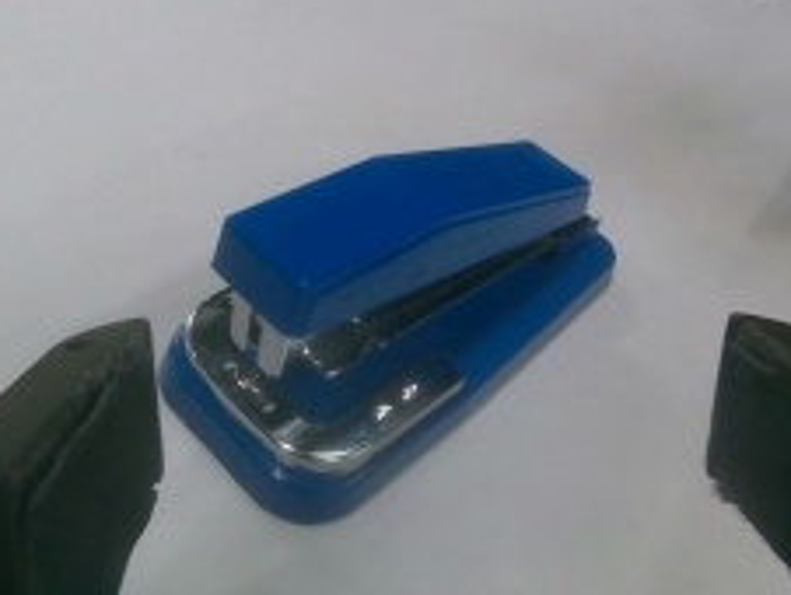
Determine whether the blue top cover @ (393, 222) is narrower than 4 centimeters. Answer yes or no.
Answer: Yes.
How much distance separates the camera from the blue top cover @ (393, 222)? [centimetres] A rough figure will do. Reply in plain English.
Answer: The camera is separated from the blue top cover @ (393, 222) by 15 centimeters.
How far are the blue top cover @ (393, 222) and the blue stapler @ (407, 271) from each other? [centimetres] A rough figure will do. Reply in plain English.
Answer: Taking depth into account, the blue top cover @ (393, 222) and the blue stapler @ (407, 271) are 1 centimeter apart.
